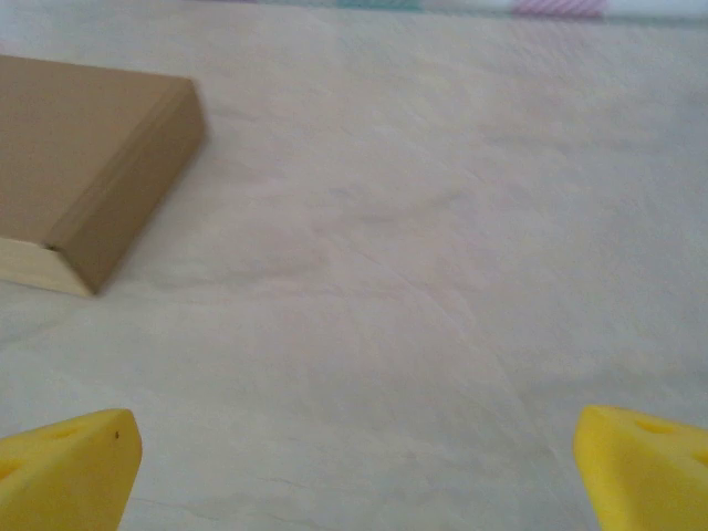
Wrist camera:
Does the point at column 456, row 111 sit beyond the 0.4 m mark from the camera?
no
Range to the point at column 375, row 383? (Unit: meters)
0.194 m
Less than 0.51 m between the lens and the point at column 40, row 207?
yes
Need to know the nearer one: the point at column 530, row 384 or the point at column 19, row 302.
the point at column 530, row 384
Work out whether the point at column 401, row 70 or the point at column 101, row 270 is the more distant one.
the point at column 401, row 70
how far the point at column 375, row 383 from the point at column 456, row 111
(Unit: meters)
0.215 m
